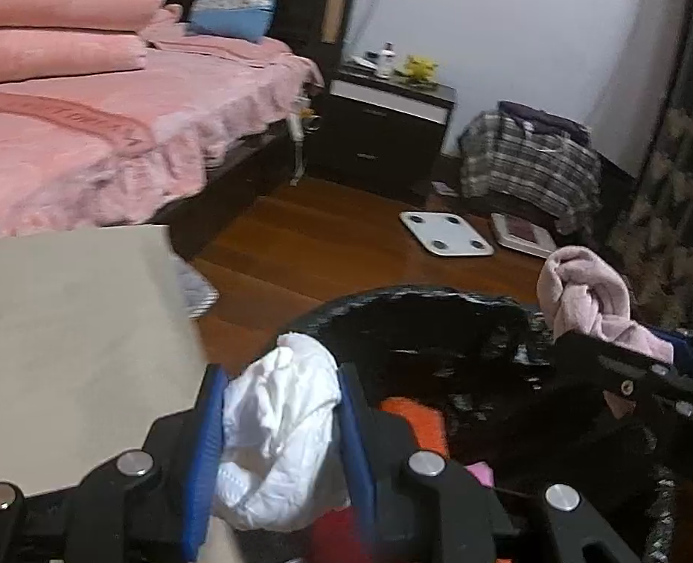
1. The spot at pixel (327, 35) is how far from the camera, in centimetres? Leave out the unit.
184.4
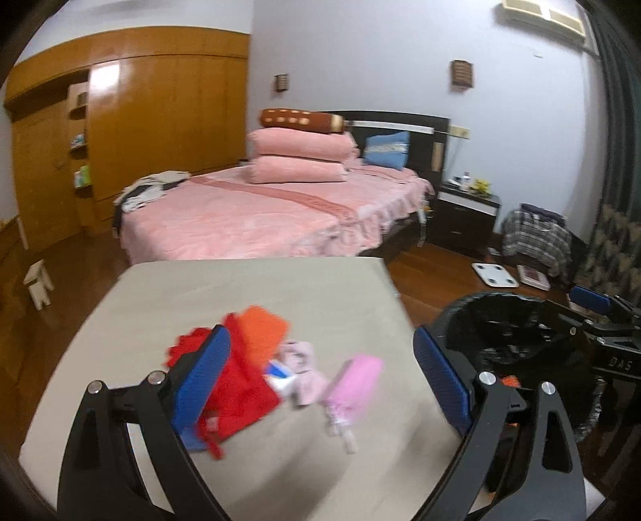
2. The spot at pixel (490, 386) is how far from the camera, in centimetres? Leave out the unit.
6.0
